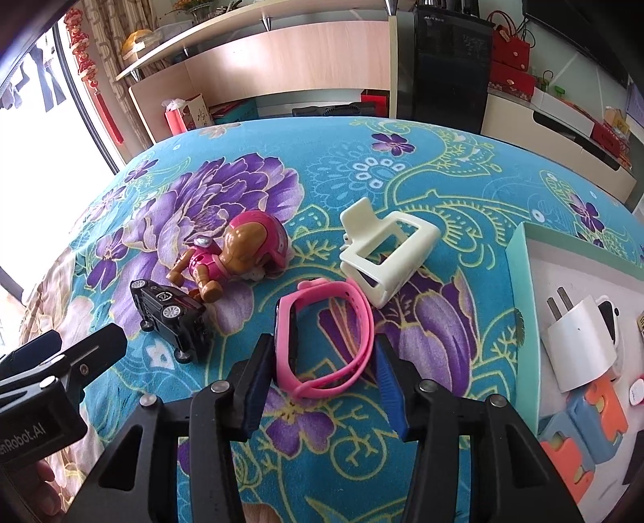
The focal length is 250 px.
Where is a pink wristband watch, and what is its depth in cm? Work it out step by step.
Pixel: (312, 291)
Edge pixels: (274, 338), (373, 338)
Apparent size = 373 − 274 = 99 px
True size ≈ 4.8 cm
Distance = focal length × true size ÷ apparent size = 250 × 4.8 ÷ 99 = 12.1 cm
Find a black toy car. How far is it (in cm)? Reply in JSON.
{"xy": [166, 309], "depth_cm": 11.2}
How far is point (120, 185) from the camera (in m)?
0.274
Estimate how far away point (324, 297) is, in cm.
13.5
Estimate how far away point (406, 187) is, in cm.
18.0
